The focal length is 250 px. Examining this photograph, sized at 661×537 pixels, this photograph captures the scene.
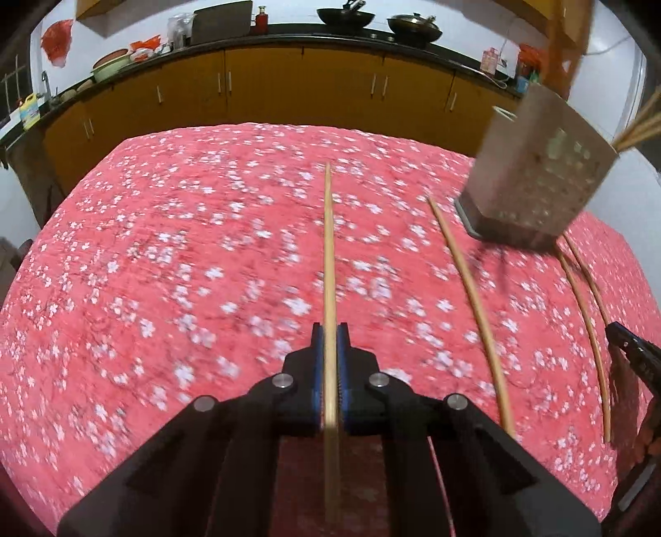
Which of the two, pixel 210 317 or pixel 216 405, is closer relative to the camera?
pixel 216 405

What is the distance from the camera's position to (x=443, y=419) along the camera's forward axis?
2.52 inches

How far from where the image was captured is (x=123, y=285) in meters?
0.132

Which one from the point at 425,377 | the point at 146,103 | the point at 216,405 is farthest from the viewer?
the point at 146,103

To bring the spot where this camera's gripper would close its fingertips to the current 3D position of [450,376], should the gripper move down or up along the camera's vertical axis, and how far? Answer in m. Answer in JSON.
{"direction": "down", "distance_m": 0.025}

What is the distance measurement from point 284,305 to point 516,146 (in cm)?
19.1

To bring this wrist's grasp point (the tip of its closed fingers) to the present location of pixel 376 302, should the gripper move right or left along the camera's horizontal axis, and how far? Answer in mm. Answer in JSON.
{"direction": "right", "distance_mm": 28}

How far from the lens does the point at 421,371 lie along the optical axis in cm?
12.3

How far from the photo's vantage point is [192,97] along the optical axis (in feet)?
3.168

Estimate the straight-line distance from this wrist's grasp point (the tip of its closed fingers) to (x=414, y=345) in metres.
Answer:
0.049

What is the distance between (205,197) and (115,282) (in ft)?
0.338

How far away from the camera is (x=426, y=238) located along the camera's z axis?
18.6 centimetres

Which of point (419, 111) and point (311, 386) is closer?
point (311, 386)

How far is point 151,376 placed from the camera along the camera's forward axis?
0.103 metres

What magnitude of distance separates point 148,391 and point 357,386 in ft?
0.359

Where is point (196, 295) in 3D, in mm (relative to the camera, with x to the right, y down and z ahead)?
(-80, 15, 137)

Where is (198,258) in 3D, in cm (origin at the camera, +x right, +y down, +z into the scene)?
(-8.7, -0.7, 15.3)

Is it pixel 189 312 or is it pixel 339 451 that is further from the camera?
pixel 189 312

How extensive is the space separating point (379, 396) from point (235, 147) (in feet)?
0.909

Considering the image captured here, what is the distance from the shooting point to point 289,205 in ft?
0.633

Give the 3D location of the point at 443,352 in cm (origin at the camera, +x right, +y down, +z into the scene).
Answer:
(6.6, 4.8, 13.0)

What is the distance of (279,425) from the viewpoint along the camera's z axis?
6.4 centimetres

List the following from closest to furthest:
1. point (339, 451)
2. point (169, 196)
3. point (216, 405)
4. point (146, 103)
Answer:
point (216, 405) < point (339, 451) < point (169, 196) < point (146, 103)

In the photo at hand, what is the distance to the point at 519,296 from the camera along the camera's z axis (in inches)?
6.32

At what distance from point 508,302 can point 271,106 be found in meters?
1.326

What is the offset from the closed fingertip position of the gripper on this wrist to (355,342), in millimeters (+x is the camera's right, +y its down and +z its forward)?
(14, 4, 0)

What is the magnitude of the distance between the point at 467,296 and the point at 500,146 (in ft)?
0.391
